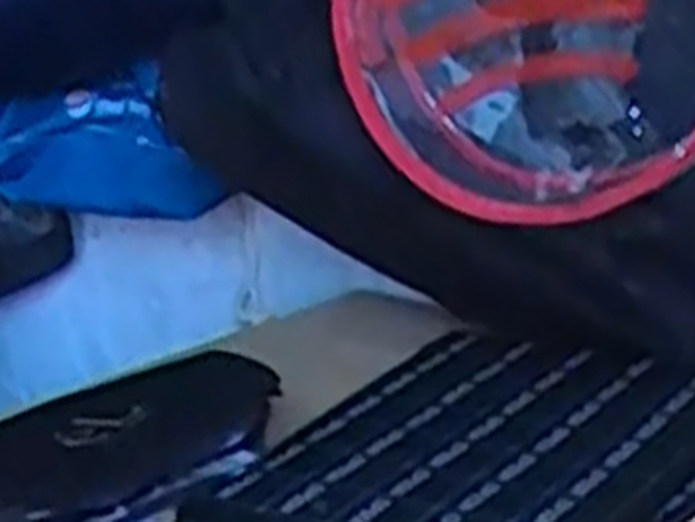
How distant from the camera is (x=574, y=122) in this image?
80.8 cm

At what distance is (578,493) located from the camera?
2.401 ft

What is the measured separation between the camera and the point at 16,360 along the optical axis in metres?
1.485

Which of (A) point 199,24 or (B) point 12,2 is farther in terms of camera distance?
(B) point 12,2

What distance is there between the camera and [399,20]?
2.594 ft

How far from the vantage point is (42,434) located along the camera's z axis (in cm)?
79.6

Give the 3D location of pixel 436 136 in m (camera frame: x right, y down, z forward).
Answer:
(0.049, -0.068, 0.816)

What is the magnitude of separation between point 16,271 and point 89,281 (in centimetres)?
8.2

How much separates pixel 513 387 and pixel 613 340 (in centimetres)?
8.3

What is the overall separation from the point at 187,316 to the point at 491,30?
0.614 meters

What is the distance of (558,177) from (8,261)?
2.365 feet

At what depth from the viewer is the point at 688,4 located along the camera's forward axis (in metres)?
0.760

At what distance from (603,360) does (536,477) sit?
0.570 feet

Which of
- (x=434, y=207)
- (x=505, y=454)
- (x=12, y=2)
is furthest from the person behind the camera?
(x=12, y=2)

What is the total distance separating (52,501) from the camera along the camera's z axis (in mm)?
721

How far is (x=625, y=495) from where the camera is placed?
731 mm

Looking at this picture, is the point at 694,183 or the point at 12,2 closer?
the point at 694,183

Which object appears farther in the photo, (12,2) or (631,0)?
(12,2)

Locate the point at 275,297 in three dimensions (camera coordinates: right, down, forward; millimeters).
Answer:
(-60, 31, 1228)

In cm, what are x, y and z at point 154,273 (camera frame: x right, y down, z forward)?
(-17.4, 1.2, 131.5)

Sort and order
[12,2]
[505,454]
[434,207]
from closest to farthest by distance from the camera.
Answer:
[505,454] → [434,207] → [12,2]

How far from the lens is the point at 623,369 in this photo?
2.893 ft

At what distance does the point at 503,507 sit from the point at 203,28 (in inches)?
12.45
